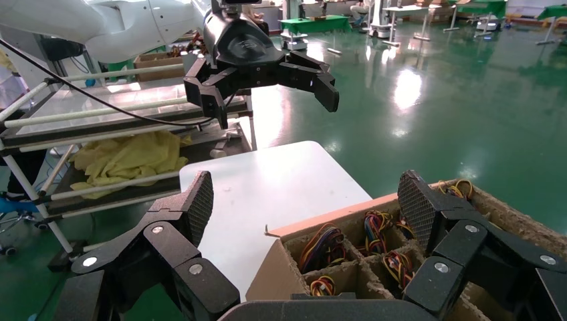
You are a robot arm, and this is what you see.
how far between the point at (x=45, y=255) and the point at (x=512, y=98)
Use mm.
4859 millimeters.

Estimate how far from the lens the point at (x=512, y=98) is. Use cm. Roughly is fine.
359 centimeters.

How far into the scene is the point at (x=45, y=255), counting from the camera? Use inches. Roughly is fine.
69 inches.

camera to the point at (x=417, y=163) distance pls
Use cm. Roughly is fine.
249 centimeters.

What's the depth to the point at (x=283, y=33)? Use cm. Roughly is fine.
553 centimeters.

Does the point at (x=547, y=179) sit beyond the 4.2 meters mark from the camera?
No.

